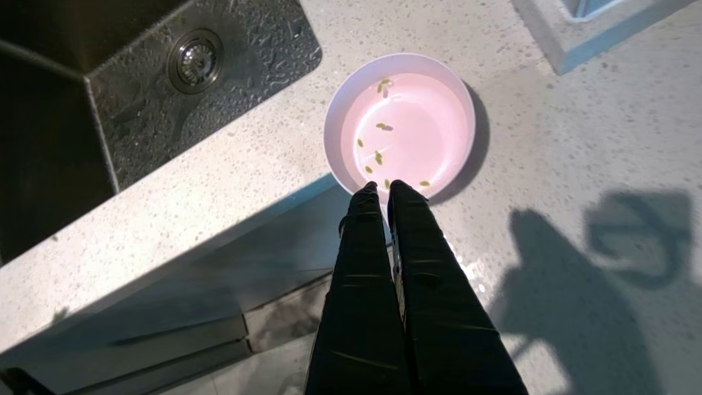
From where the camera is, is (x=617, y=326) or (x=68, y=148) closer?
(x=617, y=326)

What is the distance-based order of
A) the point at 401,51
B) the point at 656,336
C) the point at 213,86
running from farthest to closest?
the point at 213,86
the point at 401,51
the point at 656,336

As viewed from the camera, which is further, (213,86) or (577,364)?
(213,86)

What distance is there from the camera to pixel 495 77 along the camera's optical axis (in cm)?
32.1

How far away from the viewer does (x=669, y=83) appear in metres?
0.279

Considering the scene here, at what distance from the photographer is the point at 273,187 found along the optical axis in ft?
1.260

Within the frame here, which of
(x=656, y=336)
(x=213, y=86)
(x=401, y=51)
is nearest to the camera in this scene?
(x=656, y=336)

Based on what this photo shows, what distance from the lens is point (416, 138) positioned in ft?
1.115

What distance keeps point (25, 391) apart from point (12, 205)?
0.303m

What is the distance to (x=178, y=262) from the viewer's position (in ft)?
1.402

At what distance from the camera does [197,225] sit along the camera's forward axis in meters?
0.409

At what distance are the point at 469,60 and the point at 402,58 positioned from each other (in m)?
0.052

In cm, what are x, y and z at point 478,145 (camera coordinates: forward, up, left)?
(32.1, 3.9, -9.7)

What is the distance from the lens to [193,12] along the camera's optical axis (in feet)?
2.333

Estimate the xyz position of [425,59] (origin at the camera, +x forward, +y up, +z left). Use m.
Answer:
(0.327, 0.105, -0.057)

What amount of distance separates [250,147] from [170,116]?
38.7 centimetres

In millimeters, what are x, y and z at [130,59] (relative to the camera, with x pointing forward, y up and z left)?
(756, 242, 387)

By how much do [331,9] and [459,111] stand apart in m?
0.151

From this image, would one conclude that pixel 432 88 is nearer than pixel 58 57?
Yes

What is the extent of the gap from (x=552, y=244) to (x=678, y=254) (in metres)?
0.075

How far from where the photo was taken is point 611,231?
282 mm

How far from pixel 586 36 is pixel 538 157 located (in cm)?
8.3

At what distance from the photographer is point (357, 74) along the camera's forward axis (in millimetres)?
355
